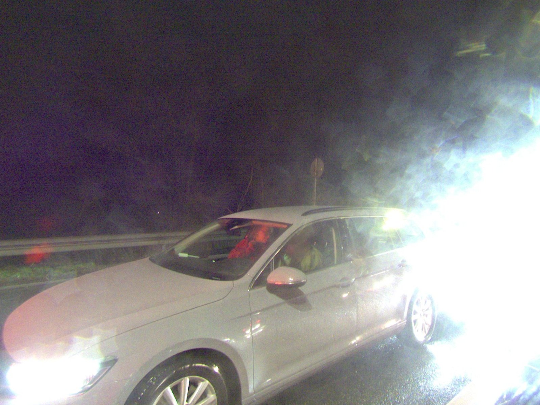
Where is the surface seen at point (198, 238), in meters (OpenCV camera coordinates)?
(-0.77, 0.37, 3.60)

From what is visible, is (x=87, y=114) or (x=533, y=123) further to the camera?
(x=533, y=123)

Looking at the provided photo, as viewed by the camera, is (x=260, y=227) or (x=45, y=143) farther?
(x=45, y=143)

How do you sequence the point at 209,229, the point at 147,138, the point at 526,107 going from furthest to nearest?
the point at 526,107, the point at 147,138, the point at 209,229

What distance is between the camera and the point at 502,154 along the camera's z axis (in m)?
36.5

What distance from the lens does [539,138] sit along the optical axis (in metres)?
35.8

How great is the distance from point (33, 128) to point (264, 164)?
9.69 m

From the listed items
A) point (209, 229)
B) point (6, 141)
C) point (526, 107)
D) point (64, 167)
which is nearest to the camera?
point (209, 229)

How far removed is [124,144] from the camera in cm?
1544

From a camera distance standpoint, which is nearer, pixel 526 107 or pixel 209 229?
pixel 209 229

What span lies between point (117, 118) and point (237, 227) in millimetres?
12188

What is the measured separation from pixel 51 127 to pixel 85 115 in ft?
4.50

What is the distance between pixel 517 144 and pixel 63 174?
41172 mm

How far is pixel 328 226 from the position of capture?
121 inches

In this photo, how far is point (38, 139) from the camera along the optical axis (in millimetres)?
13570

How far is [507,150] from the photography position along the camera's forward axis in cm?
3607

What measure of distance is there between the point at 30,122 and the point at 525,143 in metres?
44.3

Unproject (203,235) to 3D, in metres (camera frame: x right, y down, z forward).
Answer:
(-0.71, 0.34, 3.56)

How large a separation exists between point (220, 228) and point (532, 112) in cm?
5244

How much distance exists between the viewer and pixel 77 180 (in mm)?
13608

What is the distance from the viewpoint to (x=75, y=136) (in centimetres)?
1455

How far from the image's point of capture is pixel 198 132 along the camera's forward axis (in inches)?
665

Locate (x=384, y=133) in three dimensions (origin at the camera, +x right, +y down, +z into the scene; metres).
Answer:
(8.73, -5.04, 25.72)
